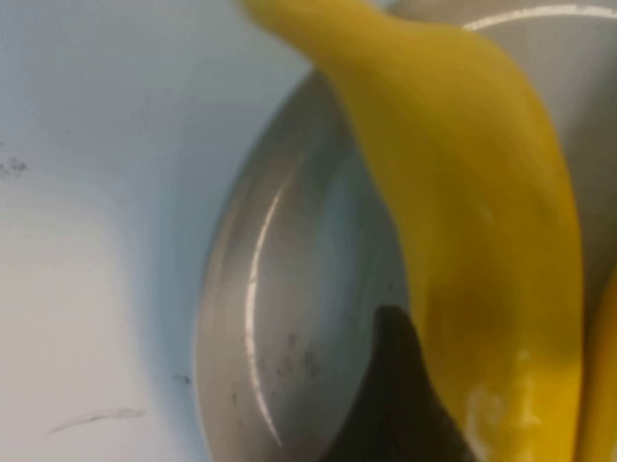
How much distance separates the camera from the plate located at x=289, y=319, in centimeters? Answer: around 16.0 cm
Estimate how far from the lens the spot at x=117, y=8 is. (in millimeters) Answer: around 142 mm
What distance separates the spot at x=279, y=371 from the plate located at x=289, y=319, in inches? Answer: around 0.6 in
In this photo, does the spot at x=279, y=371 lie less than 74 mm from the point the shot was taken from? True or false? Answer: false
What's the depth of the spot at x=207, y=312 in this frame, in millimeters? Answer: around 157 mm
